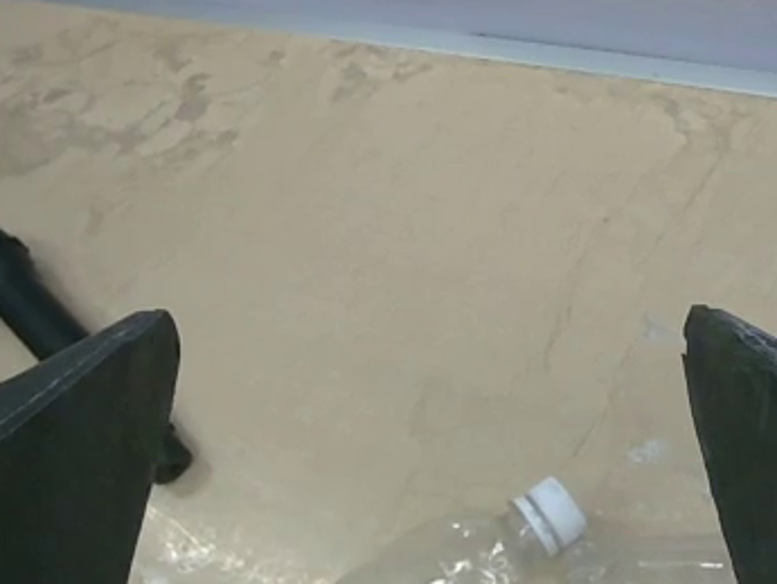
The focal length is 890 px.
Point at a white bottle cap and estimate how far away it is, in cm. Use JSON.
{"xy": [548, 508], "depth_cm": 40.5}
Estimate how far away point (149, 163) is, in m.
0.636
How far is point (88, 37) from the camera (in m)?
0.730
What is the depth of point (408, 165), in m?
0.590
